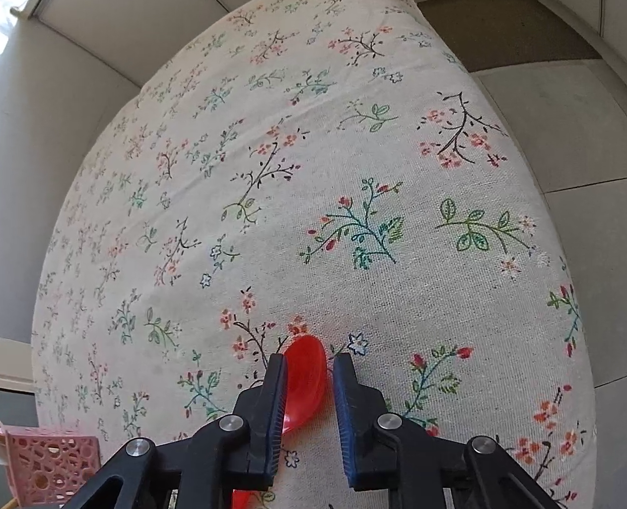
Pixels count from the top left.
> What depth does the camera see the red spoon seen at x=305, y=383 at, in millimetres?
Close to 125 millimetres.
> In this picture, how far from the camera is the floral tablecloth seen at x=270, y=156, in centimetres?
Depth: 19.3 centimetres.
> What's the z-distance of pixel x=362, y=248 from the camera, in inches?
Somewhere near 5.5 inches.
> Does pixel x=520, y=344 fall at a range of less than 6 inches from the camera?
yep
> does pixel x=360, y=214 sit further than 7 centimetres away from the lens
yep
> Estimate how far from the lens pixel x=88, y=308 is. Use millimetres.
Depth: 268 millimetres.
